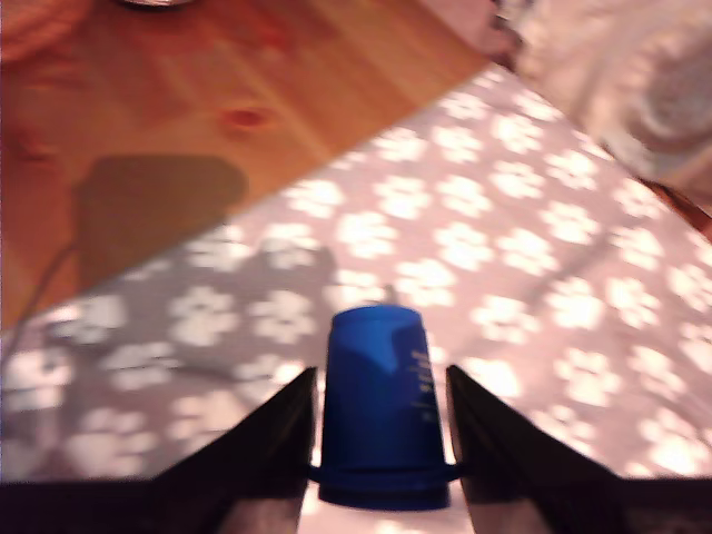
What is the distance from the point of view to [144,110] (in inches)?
13.34

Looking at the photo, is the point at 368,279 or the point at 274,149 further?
the point at 274,149

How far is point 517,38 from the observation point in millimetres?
518

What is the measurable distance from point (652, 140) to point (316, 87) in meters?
0.33

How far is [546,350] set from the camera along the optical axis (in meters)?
0.28

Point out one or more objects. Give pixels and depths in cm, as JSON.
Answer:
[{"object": "blue capsule", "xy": [378, 421], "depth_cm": 10.4}]

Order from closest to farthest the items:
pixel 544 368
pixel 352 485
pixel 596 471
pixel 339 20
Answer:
pixel 596 471, pixel 352 485, pixel 544 368, pixel 339 20

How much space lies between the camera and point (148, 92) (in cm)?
34.7

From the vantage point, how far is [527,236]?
12.72 inches

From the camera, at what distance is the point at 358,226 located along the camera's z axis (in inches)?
12.26

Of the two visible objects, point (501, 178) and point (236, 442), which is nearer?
point (236, 442)

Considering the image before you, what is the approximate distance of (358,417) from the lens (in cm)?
10.6

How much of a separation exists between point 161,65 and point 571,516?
0.39 meters

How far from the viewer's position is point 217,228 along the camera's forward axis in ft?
0.98

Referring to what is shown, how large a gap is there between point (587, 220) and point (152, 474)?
0.29 m

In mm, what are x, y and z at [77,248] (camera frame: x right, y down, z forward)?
(-158, -13, 284)

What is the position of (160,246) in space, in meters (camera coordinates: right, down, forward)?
(-0.115, -0.014, 0.291)

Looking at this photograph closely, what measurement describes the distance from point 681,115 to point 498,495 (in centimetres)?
48.0
